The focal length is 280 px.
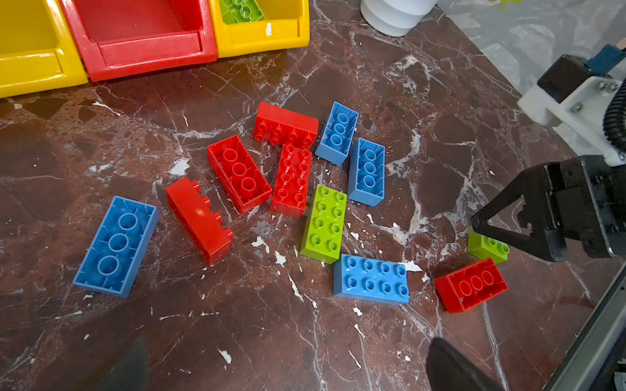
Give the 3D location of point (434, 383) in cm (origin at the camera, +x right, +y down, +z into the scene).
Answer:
(3.8, 5.6, 9.5)

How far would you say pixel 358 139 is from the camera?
0.32 metres

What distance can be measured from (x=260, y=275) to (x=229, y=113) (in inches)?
6.56

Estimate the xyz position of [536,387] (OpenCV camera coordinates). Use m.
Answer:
(0.208, 0.169, 0.290)

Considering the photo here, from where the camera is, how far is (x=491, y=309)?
0.31 metres

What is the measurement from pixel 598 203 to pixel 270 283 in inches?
9.34

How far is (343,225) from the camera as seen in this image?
26.9 centimetres

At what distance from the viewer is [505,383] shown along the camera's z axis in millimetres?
280

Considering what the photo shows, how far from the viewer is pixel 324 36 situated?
41.4cm

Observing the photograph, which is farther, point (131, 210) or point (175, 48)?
point (175, 48)

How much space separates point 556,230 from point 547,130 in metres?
0.35

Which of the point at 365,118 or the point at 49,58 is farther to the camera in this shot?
the point at 365,118

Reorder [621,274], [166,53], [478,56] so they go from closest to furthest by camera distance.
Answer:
[166,53] → [621,274] → [478,56]

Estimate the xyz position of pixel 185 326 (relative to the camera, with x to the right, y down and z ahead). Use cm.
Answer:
(-9.8, 9.3, 20.6)

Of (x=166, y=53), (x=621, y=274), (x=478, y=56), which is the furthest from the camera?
(x=478, y=56)

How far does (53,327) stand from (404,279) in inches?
10.82

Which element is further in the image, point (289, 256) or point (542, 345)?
point (542, 345)

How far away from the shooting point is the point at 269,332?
226 millimetres

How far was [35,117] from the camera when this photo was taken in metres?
0.23

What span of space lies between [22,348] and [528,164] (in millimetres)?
584

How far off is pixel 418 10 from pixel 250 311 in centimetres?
44.3

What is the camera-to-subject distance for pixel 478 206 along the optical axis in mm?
369

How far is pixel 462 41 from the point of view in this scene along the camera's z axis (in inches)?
21.22
